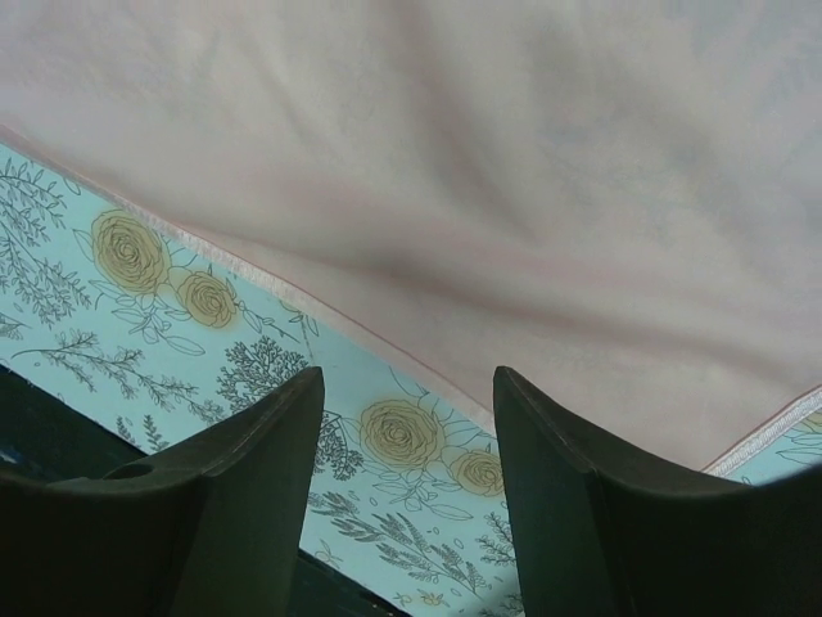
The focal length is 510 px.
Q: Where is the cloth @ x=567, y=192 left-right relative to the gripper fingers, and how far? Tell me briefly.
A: From here, 5.4 centimetres to the right.
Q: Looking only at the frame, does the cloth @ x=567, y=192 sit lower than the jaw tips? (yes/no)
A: No.
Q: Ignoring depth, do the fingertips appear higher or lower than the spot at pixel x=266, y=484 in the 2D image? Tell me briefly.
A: In the 2D image, the fingertips appear higher than the spot at pixel x=266, y=484.
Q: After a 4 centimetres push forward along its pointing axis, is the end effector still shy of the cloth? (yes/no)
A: Yes
